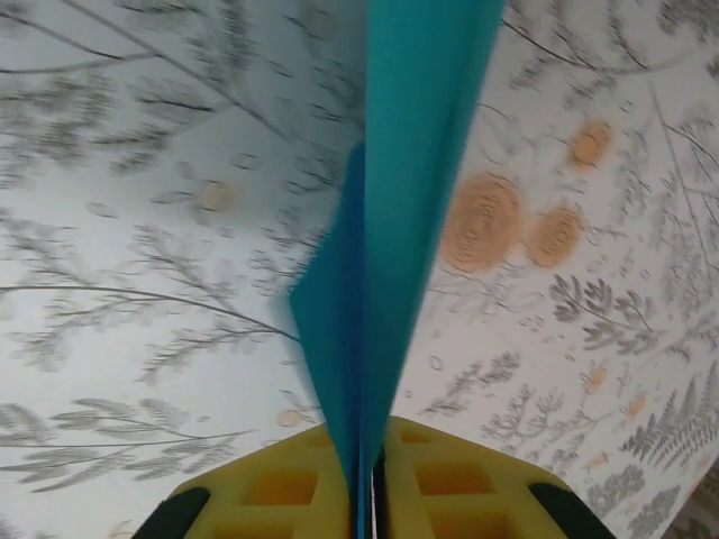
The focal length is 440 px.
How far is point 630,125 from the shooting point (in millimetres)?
176

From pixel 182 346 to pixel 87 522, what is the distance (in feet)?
0.245

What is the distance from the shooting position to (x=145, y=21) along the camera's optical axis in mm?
102

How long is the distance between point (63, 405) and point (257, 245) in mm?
76

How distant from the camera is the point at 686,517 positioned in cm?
43.0

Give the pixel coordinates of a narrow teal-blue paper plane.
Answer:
(404, 202)

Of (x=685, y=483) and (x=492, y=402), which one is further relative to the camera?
(x=685, y=483)

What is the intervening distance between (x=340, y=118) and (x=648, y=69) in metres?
0.128

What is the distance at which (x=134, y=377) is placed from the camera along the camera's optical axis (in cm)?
13.6

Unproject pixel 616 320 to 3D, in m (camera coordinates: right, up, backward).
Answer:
(0.132, -0.027, -0.227)

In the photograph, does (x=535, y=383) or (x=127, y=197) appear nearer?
(x=127, y=197)

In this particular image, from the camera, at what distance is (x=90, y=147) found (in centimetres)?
10.8

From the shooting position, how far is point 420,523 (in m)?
0.054

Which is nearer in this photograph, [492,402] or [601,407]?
[492,402]

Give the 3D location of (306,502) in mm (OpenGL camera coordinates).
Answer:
(-9, -37, -70)

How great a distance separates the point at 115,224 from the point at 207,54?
0.166ft

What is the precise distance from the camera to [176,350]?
13.8 centimetres

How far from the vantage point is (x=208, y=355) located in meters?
0.143
